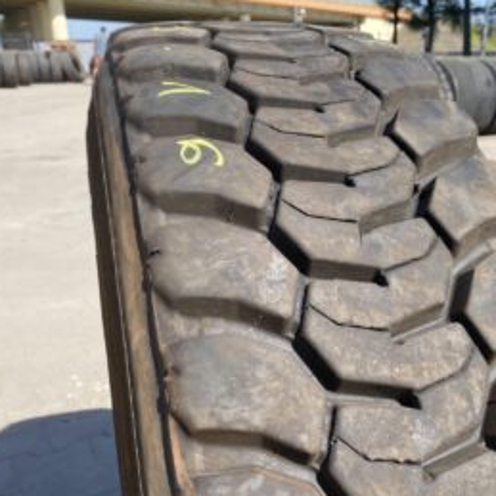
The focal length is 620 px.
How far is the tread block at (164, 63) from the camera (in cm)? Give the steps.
Opposite edges: (116, 61), (227, 64)
Actual size ≈ 8.5 cm
Apparent size = √((227 - 116)² + (64 - 61)²) = 111 px
Distance from the camera = focal length × actual size / apparent size = 620 × 8.5 / 111 = 47.5 cm
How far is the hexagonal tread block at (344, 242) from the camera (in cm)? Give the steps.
Opposite edges: (272, 234), (431, 250)
Actual size ≈ 9.6 cm
Apparent size = √((431 - 272)² + (250 - 234)²) = 160 px
Distance from the camera = focal length × actual size / apparent size = 620 × 9.6 / 160 = 37.2 cm
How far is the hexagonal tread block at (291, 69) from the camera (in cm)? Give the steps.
Opposite edges: (233, 71), (348, 65)
Actual size ≈ 8.8 cm
Apparent size = √((348 - 233)² + (71 - 65)²) = 115 px
Distance from the camera = focal length × actual size / apparent size = 620 × 8.8 / 115 = 47.4 cm
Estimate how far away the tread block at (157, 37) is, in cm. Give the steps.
Opposite edges: (107, 41), (209, 31)
Actual size ≈ 8.6 cm
Apparent size = √((209 - 107)² + (41 - 31)²) = 102 px
Distance from the camera = focal length × actual size / apparent size = 620 × 8.6 / 102 = 52.3 cm
